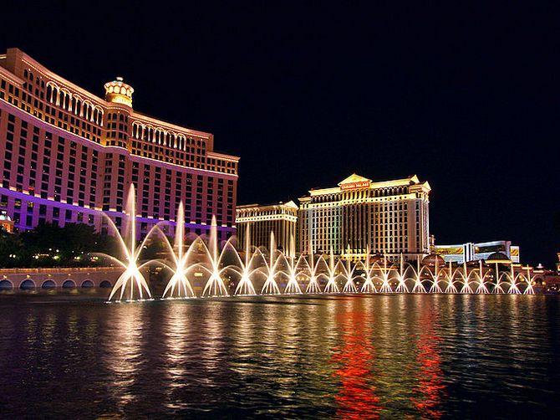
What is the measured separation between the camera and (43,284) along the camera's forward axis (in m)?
75.1

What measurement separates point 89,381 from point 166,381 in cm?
219

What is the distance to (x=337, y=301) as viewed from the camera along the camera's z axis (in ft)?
196

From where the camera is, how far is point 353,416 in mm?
11211

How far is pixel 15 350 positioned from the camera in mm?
19016

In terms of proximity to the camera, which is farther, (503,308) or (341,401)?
(503,308)

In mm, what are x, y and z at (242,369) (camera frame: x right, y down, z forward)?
(-1229, 5261, 16406)

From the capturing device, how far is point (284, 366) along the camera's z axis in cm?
1703

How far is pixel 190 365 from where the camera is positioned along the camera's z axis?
16859 millimetres

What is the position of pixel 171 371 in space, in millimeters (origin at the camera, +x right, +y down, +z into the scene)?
(-3437, 5135, 15766)

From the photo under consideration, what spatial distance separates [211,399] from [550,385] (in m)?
10.3

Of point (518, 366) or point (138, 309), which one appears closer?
point (518, 366)

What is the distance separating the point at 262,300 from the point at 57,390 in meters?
45.9

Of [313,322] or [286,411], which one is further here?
[313,322]

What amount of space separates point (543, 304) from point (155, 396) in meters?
73.4

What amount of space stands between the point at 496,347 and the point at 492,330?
8733 millimetres

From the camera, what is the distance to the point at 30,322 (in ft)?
94.3

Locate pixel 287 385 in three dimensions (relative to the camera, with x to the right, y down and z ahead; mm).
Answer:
(227, 5003, 14188)

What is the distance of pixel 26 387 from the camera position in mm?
13312

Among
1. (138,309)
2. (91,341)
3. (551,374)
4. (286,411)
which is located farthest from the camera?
(138,309)

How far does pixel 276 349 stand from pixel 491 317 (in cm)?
2757

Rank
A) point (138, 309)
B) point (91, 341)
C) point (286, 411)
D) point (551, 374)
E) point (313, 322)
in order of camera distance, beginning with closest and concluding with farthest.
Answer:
point (286, 411)
point (551, 374)
point (91, 341)
point (313, 322)
point (138, 309)

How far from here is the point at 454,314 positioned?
43781 mm
